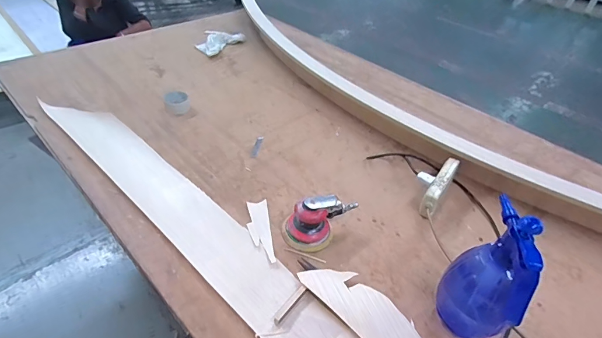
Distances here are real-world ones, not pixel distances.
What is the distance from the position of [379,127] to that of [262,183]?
0.451 metres

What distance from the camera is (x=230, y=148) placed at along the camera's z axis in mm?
1049

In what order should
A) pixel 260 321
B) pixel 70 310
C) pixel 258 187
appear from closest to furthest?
pixel 260 321
pixel 258 187
pixel 70 310

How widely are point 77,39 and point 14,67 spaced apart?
1042 mm

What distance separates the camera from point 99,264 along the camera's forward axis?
1.585m

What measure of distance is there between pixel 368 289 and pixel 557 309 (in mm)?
394

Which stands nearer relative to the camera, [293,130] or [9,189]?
[293,130]

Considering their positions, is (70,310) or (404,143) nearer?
(404,143)

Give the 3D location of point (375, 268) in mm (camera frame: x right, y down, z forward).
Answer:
(162, 218, 785)

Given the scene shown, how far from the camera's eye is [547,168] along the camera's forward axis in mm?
1121

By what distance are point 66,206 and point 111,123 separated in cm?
97.2

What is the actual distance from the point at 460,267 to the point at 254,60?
3.783 feet

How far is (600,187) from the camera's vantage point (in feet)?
3.531

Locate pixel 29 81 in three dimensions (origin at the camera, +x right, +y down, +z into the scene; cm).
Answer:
(-91.6, -29.4, 121.6)

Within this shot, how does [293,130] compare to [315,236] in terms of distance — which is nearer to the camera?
[315,236]

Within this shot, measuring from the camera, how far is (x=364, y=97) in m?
1.118

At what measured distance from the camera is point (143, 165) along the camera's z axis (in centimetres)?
95.5

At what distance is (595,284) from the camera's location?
2.594ft

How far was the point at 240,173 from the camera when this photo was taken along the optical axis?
0.976m

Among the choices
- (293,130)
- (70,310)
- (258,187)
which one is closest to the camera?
(258,187)

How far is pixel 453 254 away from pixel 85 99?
117.7 centimetres

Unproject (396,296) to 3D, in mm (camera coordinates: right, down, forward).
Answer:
(195, 261, 739)

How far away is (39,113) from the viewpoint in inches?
42.88
